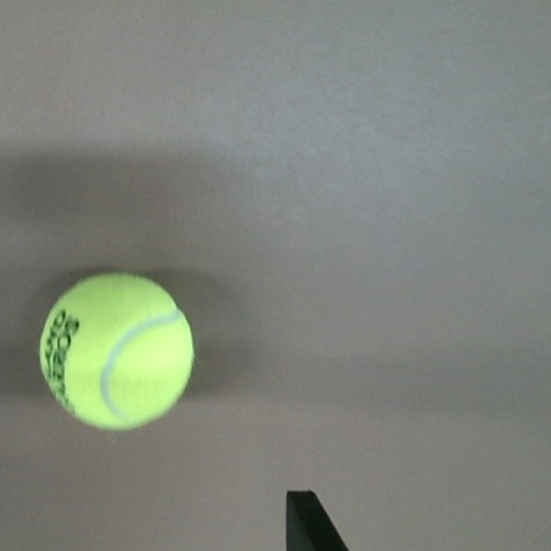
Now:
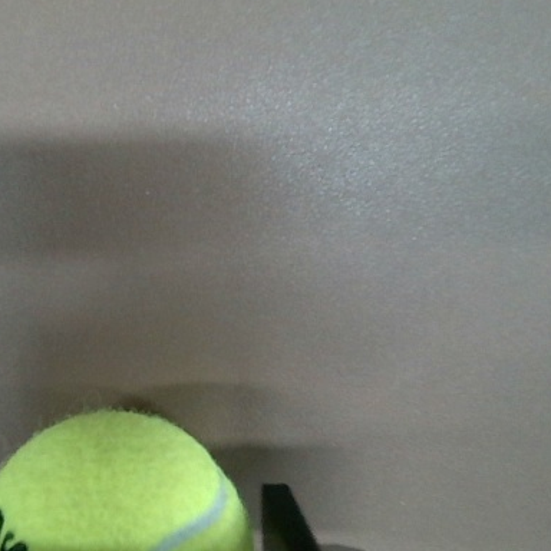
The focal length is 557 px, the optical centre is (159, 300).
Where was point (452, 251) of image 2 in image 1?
[312, 202]
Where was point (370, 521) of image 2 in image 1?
[267, 358]
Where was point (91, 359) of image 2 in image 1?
[111, 255]
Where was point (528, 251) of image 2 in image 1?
[353, 203]
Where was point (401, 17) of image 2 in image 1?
[285, 74]
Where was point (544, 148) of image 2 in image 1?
[361, 147]
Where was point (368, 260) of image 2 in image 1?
[266, 204]
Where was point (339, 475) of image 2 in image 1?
[249, 329]
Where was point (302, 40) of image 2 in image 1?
[233, 83]
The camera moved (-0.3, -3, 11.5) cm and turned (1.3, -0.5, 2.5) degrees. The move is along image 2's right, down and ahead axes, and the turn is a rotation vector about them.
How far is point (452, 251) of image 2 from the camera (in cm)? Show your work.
In image 1: (312, 202)
Lens distortion: small
Corrected for the turn = (312, 202) rotated by (-1.3, 0.5, -2.5) degrees = (312, 208)
Parallax in x = 312 - 452 = -140 px
Pixels from centre = 312 - 159 = 153 px
Depth = (focal length * move right - pixels from centre * move ahead) / parallax = (557 * (-0.3) - 153 * 11.5) / (-140) = (-167.1 - 1759.5) / (-140) = -1926.6 / (-140) = 13.8 cm
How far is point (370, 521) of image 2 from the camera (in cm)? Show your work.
In image 1: (267, 358)
Lens distortion: small
Corrected for the turn = (267, 358) rotated by (-1.3, 0.5, -2.5) degrees = (275, 366)
Parallax in y = 366 - 521 = -155 px
Pixels from centre = 366 - 300 = 66 px
Depth = (focal length * move down - pixels from centre * move ahead) / parallax = (557 * (-3) - 66 * 11.5) / (-155) = (-1671 - 759) / (-155) = -2430 / (-155) = 15.7 cm
